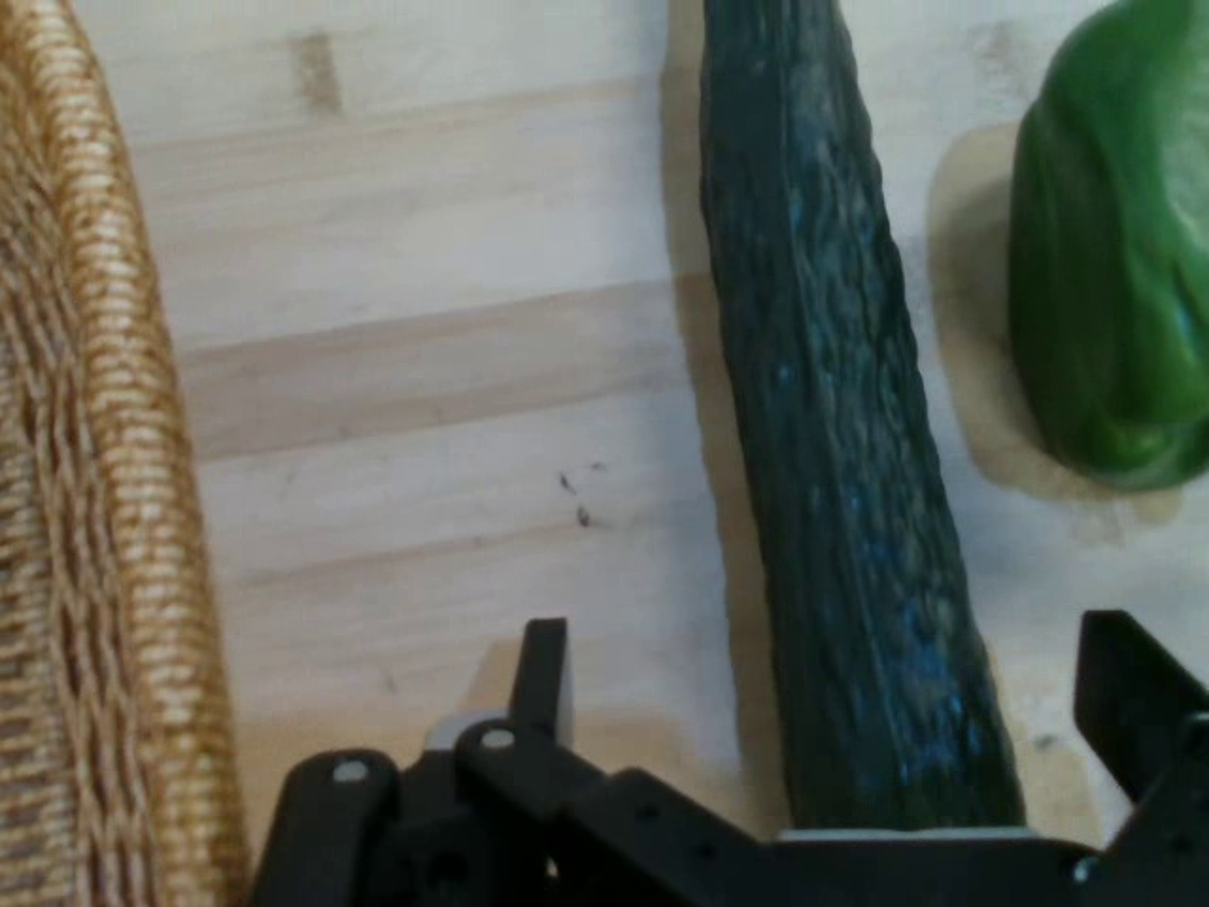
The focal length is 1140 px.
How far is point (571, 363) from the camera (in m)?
0.235
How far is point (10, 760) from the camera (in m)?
0.206
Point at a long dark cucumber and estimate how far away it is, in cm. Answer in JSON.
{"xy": [832, 414], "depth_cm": 20.0}
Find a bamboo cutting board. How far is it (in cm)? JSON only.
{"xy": [435, 380], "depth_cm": 23.3}
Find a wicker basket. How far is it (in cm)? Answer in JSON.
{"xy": [74, 473], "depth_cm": 21.7}
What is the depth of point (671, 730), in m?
0.215
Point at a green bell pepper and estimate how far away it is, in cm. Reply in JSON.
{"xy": [1113, 284], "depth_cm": 19.0}
